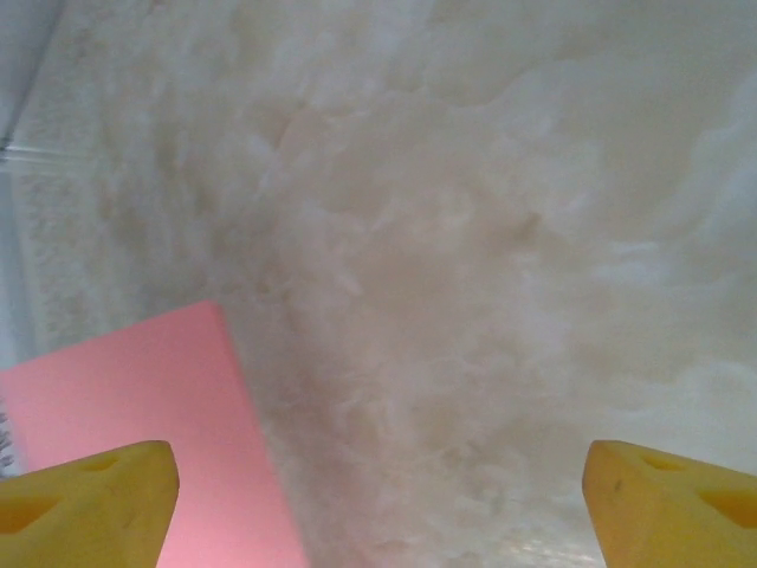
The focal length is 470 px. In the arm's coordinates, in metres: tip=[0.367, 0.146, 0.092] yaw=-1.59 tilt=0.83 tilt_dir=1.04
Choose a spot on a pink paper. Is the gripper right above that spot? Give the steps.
Pink paper: at (159, 379)
Where the gripper would land: (550, 381)
Offset right in the picture ≈ -0.126 m
Offset up in the picture ≈ -0.007 m
Picture right, in the arm's axes = (cos(yaw), sin(yaw)) = (cos(-1.59), sin(-1.59)) = (-0.019, -1.000)
Picture up, in the arm's axes = (-sin(yaw), cos(yaw)) = (1.000, -0.019)
Move = offset right · picture right + offset up · picture up = -0.126 · (-0.019, -1.000) + (-0.007) · (1.000, -0.019) = (-0.005, 0.126) m
Target = tip + move = (0.367, 0.146) + (-0.005, 0.126) = (0.362, 0.272) m
Length of the move = √((-0.005)² + 0.126²) = 0.126 m
Lined up (within 0.02 m)? 0.126 ≥ 0.02, so no
